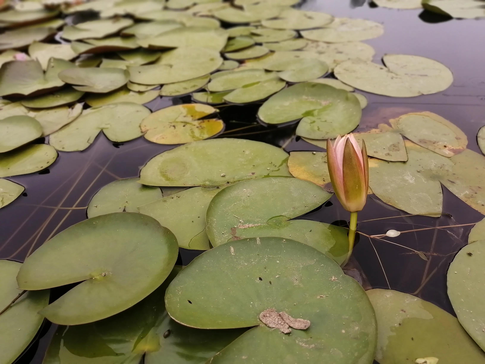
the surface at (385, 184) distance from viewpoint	41.9 cm.
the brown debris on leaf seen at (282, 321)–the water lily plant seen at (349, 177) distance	13.7 cm.
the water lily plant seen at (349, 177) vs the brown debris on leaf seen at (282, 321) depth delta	4.5 cm.
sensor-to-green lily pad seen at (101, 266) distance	34.7 cm.
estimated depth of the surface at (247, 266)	32.9 cm.
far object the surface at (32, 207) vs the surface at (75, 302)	The surface at (32, 207).
